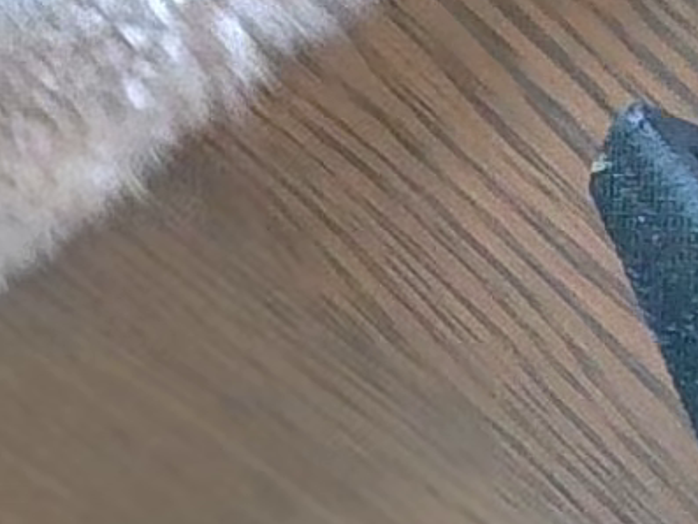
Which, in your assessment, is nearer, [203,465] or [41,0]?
[41,0]

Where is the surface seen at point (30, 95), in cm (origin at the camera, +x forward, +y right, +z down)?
(17.7, -5.1, -2.7)

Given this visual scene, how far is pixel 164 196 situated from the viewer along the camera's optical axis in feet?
0.680

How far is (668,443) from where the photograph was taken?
218mm

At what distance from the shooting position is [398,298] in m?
0.210

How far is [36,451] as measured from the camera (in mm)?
291

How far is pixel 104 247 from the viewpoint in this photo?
0.222 m

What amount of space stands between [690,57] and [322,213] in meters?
0.066

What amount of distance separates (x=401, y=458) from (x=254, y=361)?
0.037 meters

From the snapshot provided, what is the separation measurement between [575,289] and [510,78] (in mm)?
43

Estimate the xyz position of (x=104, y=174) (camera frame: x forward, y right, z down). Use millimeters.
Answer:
(188, -41, -15)

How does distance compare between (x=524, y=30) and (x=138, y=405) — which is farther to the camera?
(x=138, y=405)

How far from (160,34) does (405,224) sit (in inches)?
2.26

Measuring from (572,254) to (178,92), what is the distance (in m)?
0.068

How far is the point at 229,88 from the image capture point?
166mm

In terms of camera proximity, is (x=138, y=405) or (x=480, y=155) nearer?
(x=480, y=155)

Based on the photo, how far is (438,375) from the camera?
0.223 metres

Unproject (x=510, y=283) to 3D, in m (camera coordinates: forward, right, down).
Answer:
(0.200, 0.026, 0.003)

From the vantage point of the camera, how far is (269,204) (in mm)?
202

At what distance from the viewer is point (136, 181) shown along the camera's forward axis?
0.679 feet

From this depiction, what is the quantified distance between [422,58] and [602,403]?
78 millimetres
